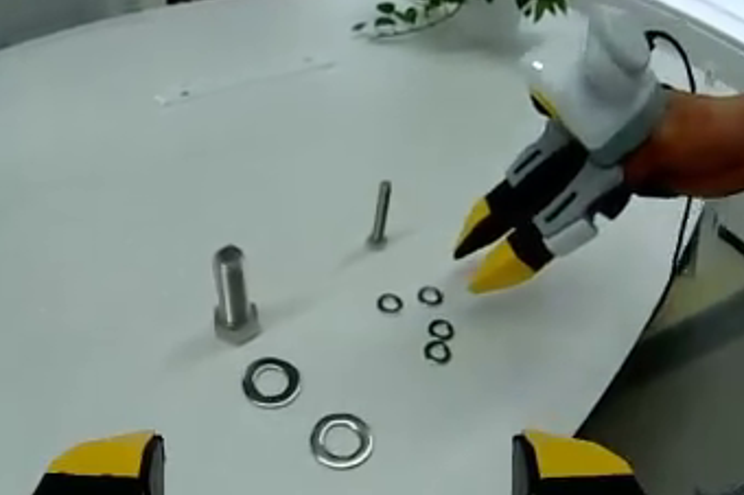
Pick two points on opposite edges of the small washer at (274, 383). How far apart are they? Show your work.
True size: about 3.7 cm
Edge pixels: (241, 383), (300, 383)
Size in the image = 300 - 241 = 59 px
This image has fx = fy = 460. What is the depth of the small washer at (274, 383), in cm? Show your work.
Depth = focal length * true size / size in the image = 460 * 3.7 / 59 = 28.8 cm
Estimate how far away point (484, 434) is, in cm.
25.6
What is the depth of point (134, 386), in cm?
26.7
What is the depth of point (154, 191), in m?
0.424
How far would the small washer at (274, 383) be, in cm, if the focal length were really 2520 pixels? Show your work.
Depth = focal length * true size / size in the image = 2520 * 3.7 / 59 = 158.0 cm
